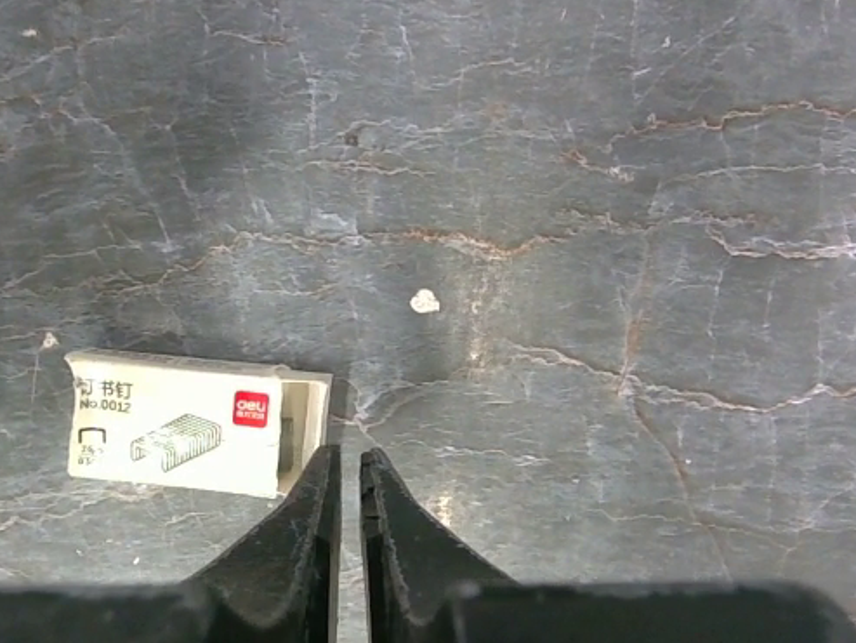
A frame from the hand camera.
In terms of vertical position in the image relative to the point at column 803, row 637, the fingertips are further up.
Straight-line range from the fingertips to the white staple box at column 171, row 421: 47 mm.
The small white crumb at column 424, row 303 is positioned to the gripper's right.
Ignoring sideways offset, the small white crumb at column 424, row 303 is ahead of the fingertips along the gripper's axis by 43 mm.
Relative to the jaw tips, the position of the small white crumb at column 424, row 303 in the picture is higher.
